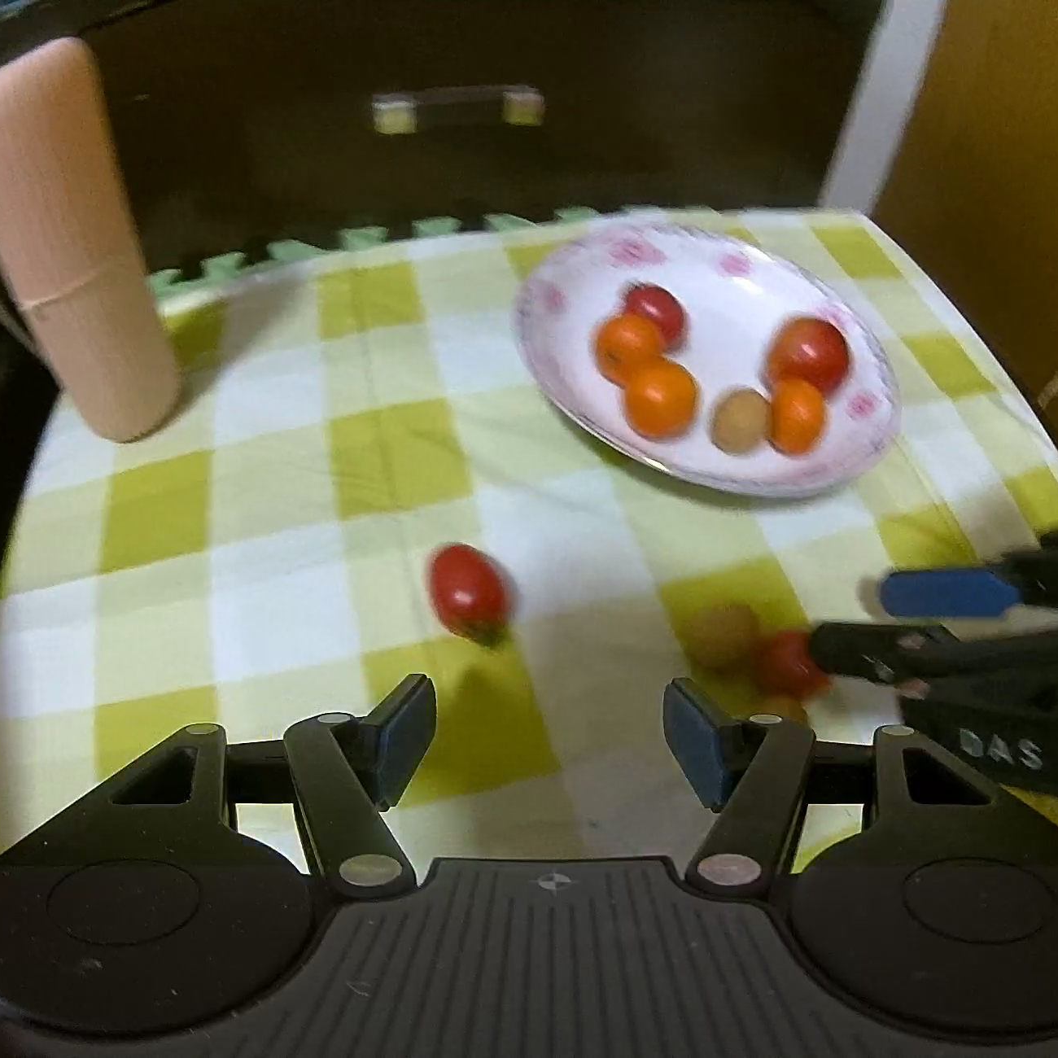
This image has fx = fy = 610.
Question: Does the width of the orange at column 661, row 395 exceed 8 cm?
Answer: No

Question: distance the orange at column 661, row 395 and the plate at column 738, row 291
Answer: 12.5 cm

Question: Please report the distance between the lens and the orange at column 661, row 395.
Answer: 23.7 cm

